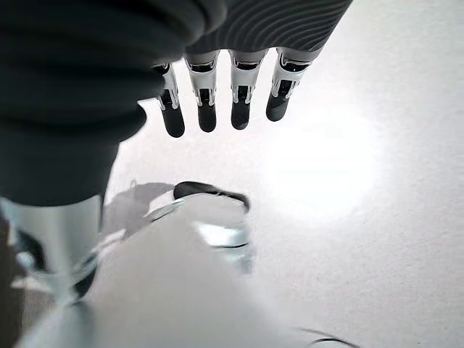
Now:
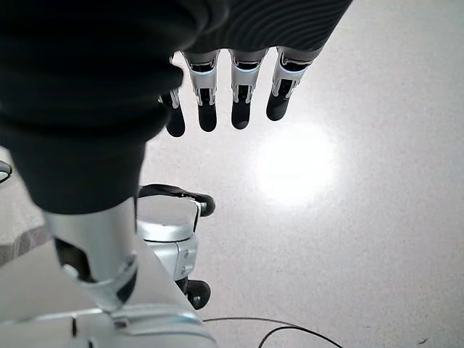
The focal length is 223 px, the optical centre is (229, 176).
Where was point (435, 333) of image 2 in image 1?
out of view
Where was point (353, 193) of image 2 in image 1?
[405, 195]
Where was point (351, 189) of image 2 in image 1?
[402, 191]
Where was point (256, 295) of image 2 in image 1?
[293, 301]
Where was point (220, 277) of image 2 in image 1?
[254, 280]
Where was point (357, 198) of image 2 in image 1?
[409, 201]
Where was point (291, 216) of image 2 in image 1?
[333, 219]
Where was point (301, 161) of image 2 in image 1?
[345, 159]
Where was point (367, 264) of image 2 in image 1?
[419, 276]
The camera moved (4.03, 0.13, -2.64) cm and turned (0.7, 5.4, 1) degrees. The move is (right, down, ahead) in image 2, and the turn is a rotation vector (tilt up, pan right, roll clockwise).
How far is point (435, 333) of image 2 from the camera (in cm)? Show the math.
In image 1: out of view, so can't triangulate
Depth ≈ 59.9 cm
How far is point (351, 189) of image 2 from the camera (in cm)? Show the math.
In image 1: (402, 191)
Lens distortion: small
Without the rotation = (402, 191) rotated by (-0.7, -5.4, -1) degrees = (371, 190)
Parallax in x = 371 − 351 = 20 px
Pixels from centre = 371 − 229 = 142 px
Depth = (focal length × move right − pixels from centre × move ahead) / parallax = (223 × 4.03 − 142 × (-2.64)) / 20 = (898.69 − (-374.88)) / 20 = 1273.57 / 20 = 63.7 cm
